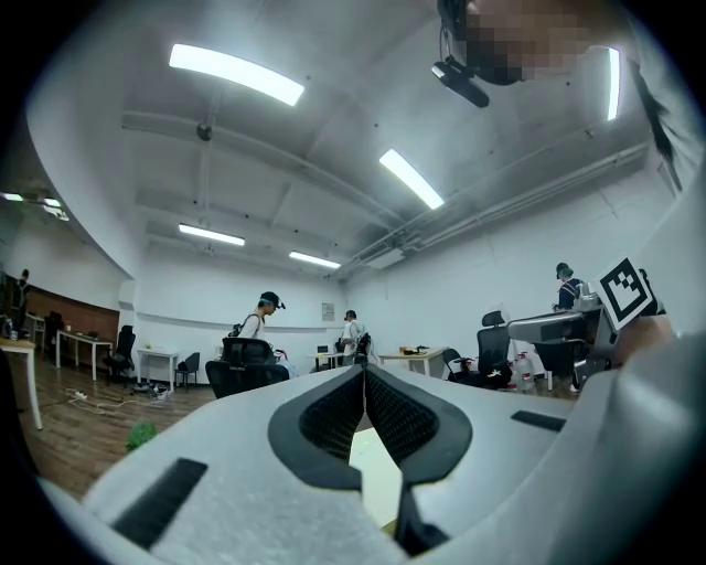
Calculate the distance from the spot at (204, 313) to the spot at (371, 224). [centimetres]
About 425.5 centimetres.
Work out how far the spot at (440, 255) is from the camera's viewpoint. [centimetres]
About 328.9 centimetres.
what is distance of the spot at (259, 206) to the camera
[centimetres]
About 271.5 centimetres.
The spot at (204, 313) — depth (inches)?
About 113.6 inches.
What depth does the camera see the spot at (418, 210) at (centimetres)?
About 331.9 centimetres.
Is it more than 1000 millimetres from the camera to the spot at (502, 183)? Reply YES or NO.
YES.
